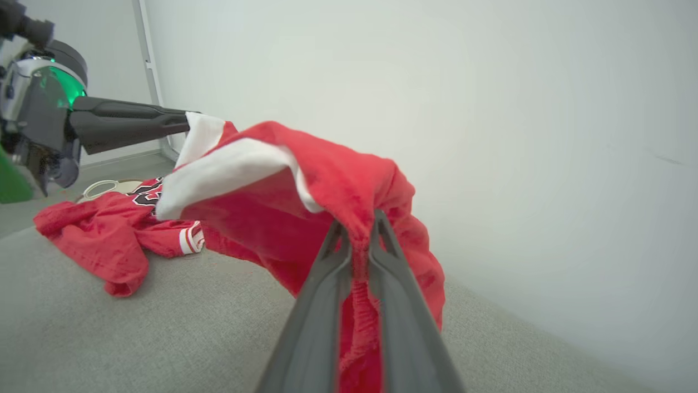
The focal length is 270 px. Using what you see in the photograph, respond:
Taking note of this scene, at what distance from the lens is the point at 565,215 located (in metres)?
0.377

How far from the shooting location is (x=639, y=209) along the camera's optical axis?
32.1cm

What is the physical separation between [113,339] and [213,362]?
0.095m

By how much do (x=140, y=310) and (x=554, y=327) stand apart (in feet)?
1.822

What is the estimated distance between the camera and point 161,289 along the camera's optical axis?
0.289m

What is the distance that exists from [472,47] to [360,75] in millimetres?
195

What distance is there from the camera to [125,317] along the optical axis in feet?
0.848

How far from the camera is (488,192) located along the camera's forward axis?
433 mm

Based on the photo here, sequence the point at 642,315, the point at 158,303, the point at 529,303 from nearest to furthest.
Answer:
the point at 158,303 → the point at 642,315 → the point at 529,303

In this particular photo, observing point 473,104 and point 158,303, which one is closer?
point 158,303

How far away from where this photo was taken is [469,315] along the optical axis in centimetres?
33.1

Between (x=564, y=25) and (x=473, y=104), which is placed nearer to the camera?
(x=564, y=25)

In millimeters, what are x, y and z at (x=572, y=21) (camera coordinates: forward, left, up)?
(309, -265, 208)

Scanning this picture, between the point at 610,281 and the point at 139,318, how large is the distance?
56.8 cm

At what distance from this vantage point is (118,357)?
228mm

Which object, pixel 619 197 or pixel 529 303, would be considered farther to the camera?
pixel 529 303

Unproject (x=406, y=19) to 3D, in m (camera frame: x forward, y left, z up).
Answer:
(0.428, -0.091, 0.282)

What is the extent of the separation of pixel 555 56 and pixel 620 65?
2.67 inches

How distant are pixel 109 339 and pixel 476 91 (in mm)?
520

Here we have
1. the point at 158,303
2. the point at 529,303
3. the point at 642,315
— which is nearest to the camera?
the point at 158,303

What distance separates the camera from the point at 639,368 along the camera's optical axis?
13.76 inches

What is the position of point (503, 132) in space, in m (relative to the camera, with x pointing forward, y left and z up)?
(0.395, -0.225, 0.093)

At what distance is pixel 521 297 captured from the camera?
0.437 meters
